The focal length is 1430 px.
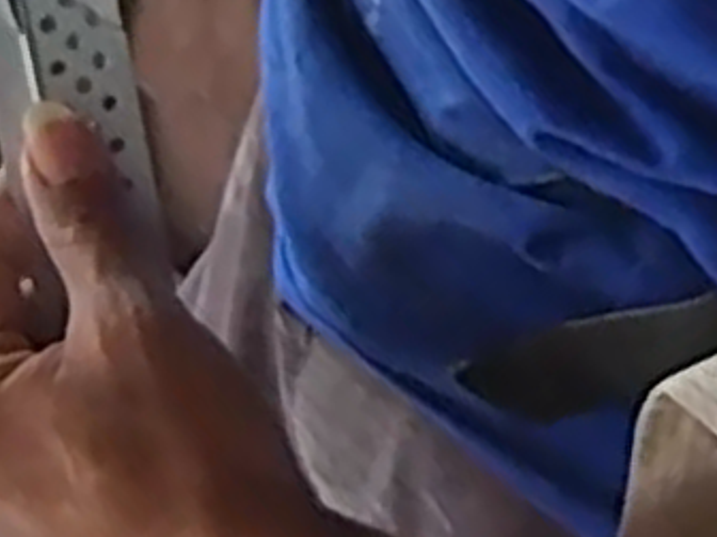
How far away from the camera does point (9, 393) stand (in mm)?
317

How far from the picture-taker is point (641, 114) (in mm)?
287

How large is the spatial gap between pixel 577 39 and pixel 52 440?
0.14 meters

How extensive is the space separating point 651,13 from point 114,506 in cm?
15.0

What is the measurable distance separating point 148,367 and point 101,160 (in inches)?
2.24

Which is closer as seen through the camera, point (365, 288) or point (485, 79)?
point (485, 79)

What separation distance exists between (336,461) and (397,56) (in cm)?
17.0

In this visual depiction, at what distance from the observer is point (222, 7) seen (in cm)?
258.8

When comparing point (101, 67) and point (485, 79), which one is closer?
point (485, 79)

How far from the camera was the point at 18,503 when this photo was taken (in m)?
0.32

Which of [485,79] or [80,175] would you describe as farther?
[80,175]

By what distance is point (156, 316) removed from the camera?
31.7 cm

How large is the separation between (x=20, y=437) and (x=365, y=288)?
0.09 meters

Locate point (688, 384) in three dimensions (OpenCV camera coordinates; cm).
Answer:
(6.1, 2.1, 28.1)

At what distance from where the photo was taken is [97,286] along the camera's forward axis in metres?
0.32

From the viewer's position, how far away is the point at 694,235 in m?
0.29

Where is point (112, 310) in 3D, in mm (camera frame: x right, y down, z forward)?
(-55, 9, 317)

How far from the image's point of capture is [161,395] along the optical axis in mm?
312

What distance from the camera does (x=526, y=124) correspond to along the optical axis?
0.970ft

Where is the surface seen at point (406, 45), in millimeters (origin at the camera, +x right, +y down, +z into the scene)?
(11, -53, 342)
